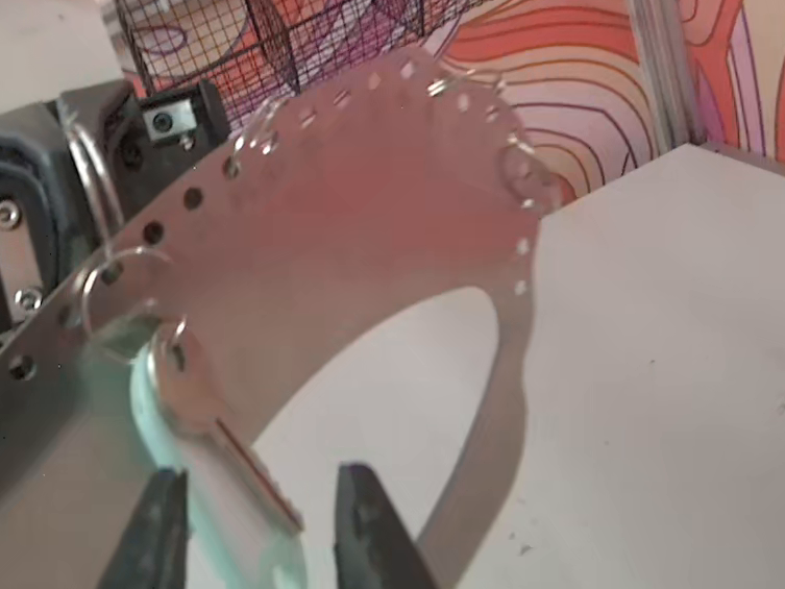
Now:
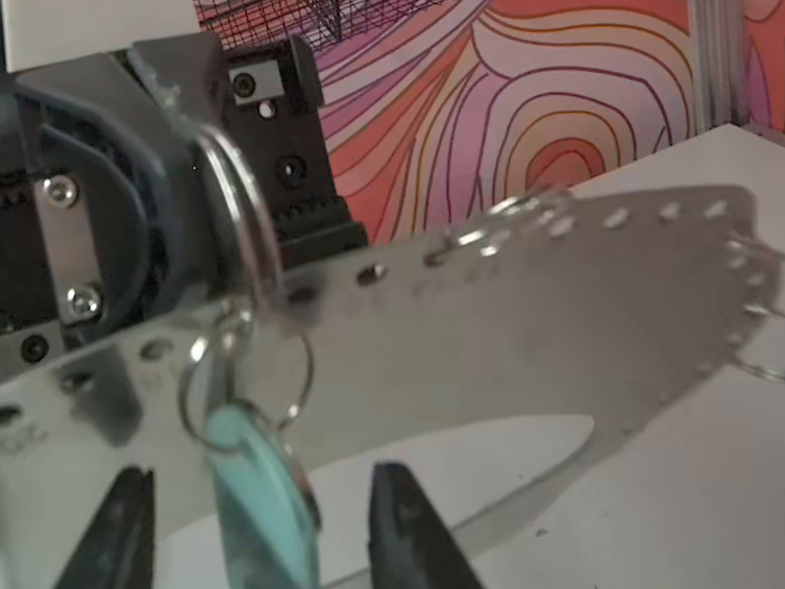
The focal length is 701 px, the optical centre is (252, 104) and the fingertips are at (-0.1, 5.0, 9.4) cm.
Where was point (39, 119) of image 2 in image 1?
out of view
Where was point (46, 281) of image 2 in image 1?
[1, 295]
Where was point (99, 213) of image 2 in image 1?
[36, 228]
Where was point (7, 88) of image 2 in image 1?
out of view
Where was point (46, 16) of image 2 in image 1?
out of view
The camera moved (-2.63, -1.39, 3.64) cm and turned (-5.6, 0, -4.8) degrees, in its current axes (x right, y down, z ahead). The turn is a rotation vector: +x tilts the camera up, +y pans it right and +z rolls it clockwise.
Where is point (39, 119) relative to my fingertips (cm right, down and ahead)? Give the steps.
Match in image 1: out of view, so can't triangulate
Depth by eye: about 14.0 cm
Right of the camera = (x - centre x) * depth / focal length = (39 - 252) * 14.0 / 701 = -4.3 cm
Down from the camera = (y - centre y) * depth / focal length = (119 - 104) * 14.0 / 701 = 0.3 cm
From the fingertips = (right, down, depth) - fingertips = (-4.3, 0.3, 14.0) - (-0.1, 5.0, 9.4) = (-4.2, -4.7, 4.6) cm
If I closed now, would that point be between the fingertips? no
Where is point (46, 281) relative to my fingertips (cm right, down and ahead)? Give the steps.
Match in image 1: (1, 295)
Lens distortion: small
With the camera's turn undone = (1, 295) rotated by (5.6, 0, 4.8) degrees = (-6, 202)
Parallax in y = 202 - 281 = -79 px
Pixels from centre = 202 - 104 = 98 px
Depth = (focal length * move down - pixels from centre * move ahead) / parallax = (701 * (-1.39) - 98 * 3.64) / (-79) = (-974.39 - 356.72) / (-79) = -1331.11 / (-79) = 16.8 cm
Right of the camera: about -4.9 cm
Down from the camera: about 4.0 cm
From the fingertips = (right, down, depth) - fingertips = (-4.9, 4.0, 16.8) - (-0.1, 5.0, 9.4) = (-4.8, -1.0, 7.4) cm
If I closed now, would that point be between the fingertips? no
